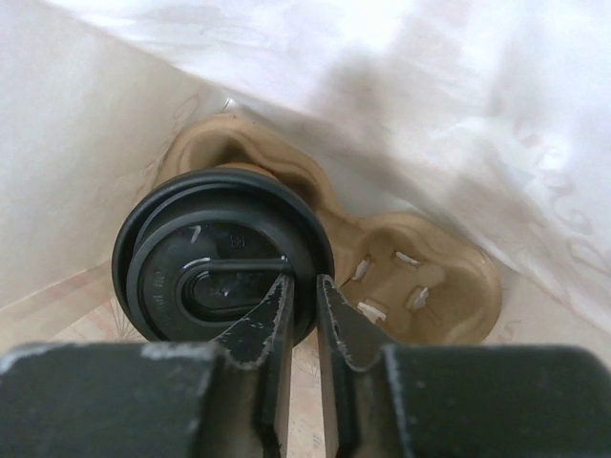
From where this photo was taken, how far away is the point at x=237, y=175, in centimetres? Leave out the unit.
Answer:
14.2
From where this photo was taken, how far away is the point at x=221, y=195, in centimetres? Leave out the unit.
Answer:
13.8
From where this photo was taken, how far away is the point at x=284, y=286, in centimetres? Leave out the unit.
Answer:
12.8
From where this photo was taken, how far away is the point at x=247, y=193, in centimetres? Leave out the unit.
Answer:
14.1
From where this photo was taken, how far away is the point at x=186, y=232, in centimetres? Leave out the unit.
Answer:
13.5
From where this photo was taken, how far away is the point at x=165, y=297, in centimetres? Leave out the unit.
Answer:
14.3
